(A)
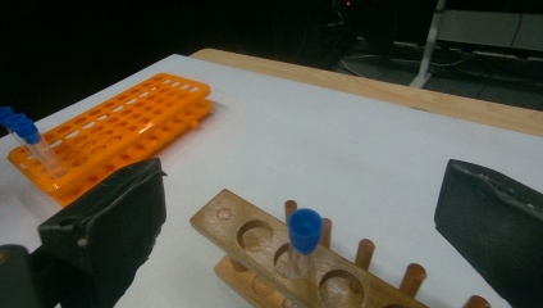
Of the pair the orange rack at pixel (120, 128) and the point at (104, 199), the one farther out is the orange rack at pixel (120, 128).
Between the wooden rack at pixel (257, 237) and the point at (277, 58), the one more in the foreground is the wooden rack at pixel (257, 237).
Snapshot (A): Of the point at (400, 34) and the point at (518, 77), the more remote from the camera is the point at (400, 34).
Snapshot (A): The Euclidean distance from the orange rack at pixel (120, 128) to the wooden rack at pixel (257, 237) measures 0.267 meters.
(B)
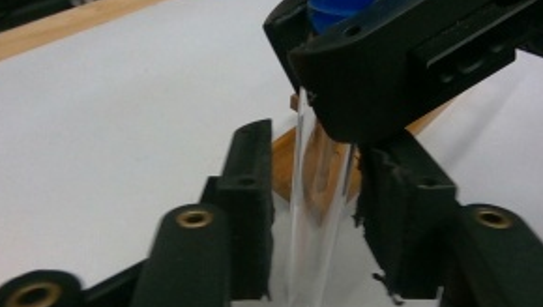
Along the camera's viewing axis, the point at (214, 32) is 0.439 meters out.
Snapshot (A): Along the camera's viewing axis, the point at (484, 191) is 0.069 meters out.
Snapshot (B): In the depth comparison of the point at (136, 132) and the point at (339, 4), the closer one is the point at (339, 4).
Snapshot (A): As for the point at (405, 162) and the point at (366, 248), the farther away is the point at (405, 162).
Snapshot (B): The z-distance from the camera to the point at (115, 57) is 0.398 meters.
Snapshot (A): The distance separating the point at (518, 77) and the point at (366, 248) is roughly 2.009 meters.
